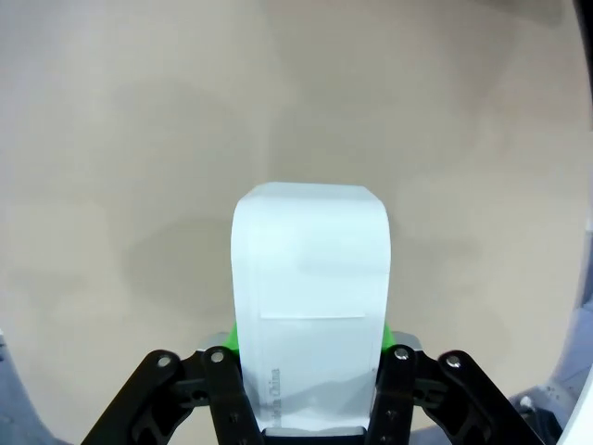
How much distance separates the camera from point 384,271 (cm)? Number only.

10.1

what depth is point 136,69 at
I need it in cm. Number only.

20.3

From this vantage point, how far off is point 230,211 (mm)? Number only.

227

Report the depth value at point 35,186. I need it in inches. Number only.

8.4

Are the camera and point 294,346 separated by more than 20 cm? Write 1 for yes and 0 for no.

0

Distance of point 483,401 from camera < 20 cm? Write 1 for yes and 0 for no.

1

